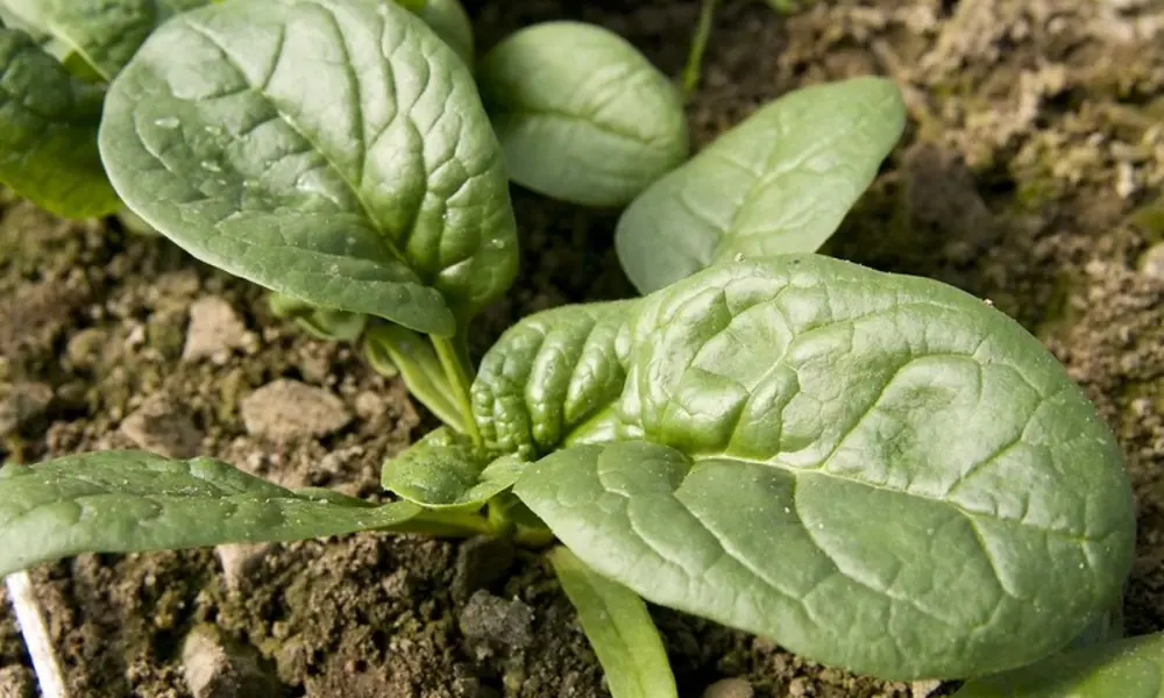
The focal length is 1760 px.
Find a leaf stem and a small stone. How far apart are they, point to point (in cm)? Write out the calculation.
Leaf stem: pixel (459, 382), depth ≈ 22.8 cm
Small stone: pixel (292, 411), depth ≈ 24.0 cm
Offset in the image plane ≈ 2.4 cm
Depth offset = 24.0 - 22.8 = 1.2 cm
Total distance = √(offset in the image plane² + depth offset²) = √(2.4² + 1.2²) = 2.7 cm
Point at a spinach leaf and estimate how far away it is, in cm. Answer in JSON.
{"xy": [850, 474], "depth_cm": 18.9}
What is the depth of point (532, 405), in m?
0.21
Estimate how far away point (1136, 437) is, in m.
0.23
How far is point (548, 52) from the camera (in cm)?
25.9
